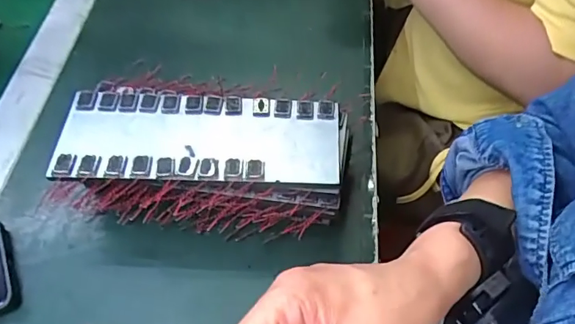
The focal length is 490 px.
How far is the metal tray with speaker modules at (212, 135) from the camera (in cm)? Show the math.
Endpoints: (60, 132), (343, 141)
True size: about 20.9 cm
Size in the image = sqrt((343 - 60)^2 + (141 - 132)^2) = 283 px
Distance = focal length * true size / size in the image = 490 * 20.9 / 283 = 36.2 cm
